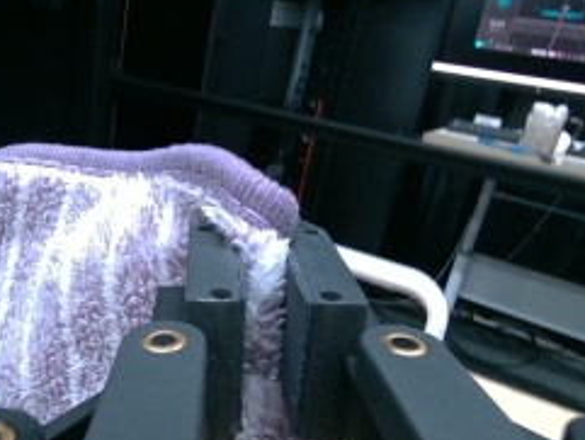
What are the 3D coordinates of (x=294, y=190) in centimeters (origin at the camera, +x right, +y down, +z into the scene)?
(0.1, -12.1, 226.5)

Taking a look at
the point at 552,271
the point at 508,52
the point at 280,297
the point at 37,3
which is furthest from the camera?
the point at 552,271

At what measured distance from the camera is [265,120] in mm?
1265

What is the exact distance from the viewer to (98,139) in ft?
4.91

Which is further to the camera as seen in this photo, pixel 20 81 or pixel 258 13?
pixel 258 13

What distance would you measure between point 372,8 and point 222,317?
204.7cm

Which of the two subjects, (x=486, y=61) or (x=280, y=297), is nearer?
(x=280, y=297)

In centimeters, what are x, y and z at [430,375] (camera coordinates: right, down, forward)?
(1.7, 2.0, 7.0)

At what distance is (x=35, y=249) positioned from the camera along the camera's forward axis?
0.12 metres

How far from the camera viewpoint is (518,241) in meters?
1.89

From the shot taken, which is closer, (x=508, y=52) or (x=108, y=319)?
(x=108, y=319)

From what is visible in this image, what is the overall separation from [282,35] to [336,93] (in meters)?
0.30

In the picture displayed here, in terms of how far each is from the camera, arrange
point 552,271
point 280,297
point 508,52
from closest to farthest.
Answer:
point 280,297 → point 508,52 → point 552,271

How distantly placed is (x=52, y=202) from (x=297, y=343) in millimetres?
77

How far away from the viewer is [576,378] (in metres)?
1.89

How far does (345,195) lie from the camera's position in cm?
197.7

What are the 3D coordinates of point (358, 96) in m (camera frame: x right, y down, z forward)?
(0.225, -0.442, 1.972)

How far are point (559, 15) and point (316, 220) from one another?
107.4 cm

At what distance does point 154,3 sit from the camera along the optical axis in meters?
1.48

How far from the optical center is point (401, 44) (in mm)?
1718

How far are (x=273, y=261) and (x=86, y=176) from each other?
6.0 centimetres

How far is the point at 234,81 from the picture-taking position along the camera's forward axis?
1630mm
